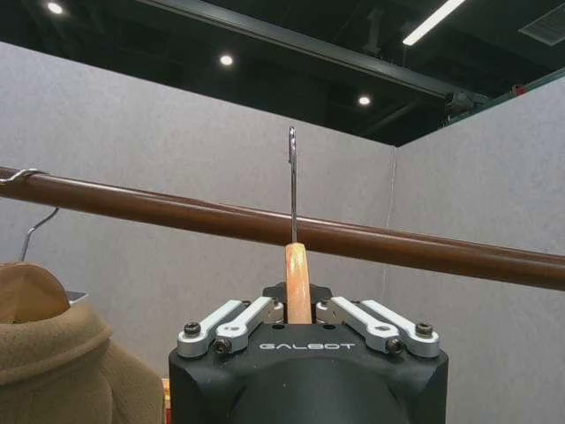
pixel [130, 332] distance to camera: 109.7 cm.
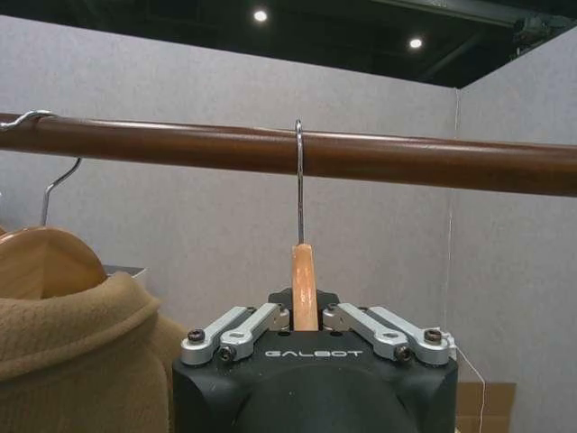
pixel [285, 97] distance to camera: 91.3 cm.
